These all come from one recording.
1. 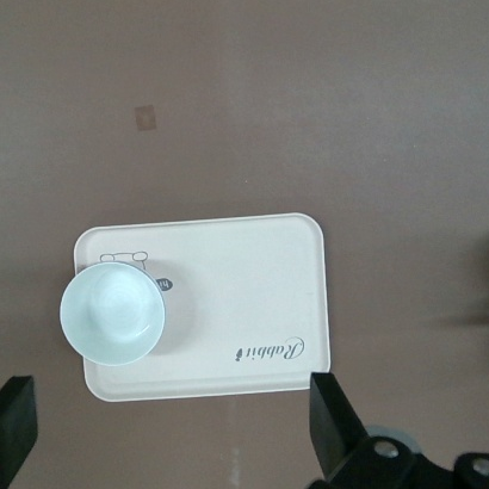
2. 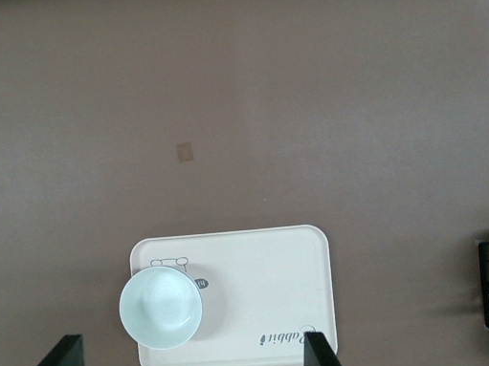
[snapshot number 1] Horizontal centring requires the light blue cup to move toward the right.
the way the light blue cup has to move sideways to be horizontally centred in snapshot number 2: right.
